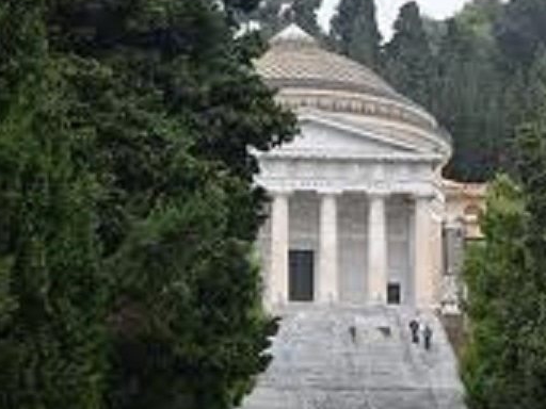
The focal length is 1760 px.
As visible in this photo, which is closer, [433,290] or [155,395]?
[155,395]

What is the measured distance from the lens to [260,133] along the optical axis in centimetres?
1915

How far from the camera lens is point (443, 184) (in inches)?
3082

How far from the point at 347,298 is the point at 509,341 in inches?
1516

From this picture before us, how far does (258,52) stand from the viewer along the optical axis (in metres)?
21.0

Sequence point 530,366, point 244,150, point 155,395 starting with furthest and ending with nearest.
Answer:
point 530,366
point 244,150
point 155,395

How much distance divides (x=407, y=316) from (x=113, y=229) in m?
44.9

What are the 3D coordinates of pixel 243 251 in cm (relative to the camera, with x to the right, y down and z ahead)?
(-30, 49, 1817)

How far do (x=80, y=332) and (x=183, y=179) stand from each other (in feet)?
14.1

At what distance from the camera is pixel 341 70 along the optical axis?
258 feet

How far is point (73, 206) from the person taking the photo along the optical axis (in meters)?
12.7

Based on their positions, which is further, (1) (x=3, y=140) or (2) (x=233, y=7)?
(2) (x=233, y=7)

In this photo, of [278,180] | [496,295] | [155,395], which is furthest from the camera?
[278,180]

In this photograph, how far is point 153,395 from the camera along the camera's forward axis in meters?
16.5

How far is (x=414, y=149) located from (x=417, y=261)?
15.7ft

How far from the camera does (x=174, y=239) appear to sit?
15.1 meters

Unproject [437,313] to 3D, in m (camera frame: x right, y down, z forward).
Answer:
(5.89, 3.91, 62.83)

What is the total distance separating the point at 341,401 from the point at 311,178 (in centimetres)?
2493

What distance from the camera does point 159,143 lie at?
16.7 meters

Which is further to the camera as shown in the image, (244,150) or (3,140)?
(244,150)

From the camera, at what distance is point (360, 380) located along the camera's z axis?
1958 inches

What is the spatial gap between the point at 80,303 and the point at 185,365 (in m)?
3.53

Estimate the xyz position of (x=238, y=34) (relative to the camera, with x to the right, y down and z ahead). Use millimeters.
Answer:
(-416, -2043, 21154)
